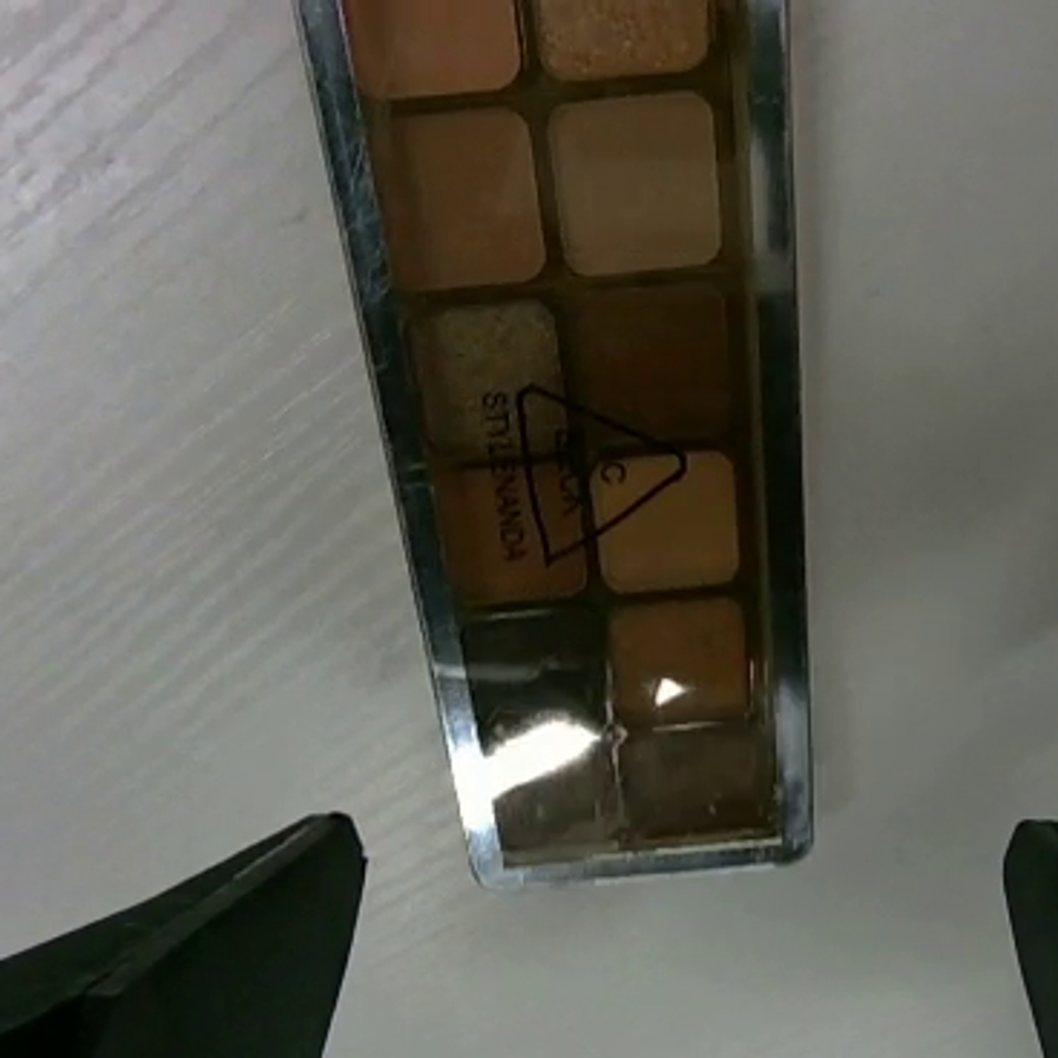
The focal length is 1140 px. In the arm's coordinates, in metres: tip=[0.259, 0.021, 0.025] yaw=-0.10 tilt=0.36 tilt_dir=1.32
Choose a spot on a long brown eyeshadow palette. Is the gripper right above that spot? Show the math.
Long brown eyeshadow palette: at (562, 171)
Going straight down, the gripper lands at: (672, 773)
Offset right in the image ≈ -0.011 m
Offset up in the image ≈ 0.080 m
Image right, in the arm's axes = (cos(yaw), sin(yaw)) = (cos(-0.10), sin(-0.10)) = (0.995, -0.100)
Image up, in the arm's axes = (-sin(yaw), cos(yaw)) = (0.100, 0.995)
Move = offset right · image right + offset up · image up = -0.011 · (0.995, -0.100) + 0.080 · (0.100, 0.995) = (-0.003, 0.081) m
Target = tip + move = (0.259, 0.021) + (-0.003, 0.081) = (0.256, 0.102) m
Length of the move = √((-0.003)² + 0.081²) = 0.081 m
Lined up (within 0.02 m)? 0.081 ≥ 0.02, so no
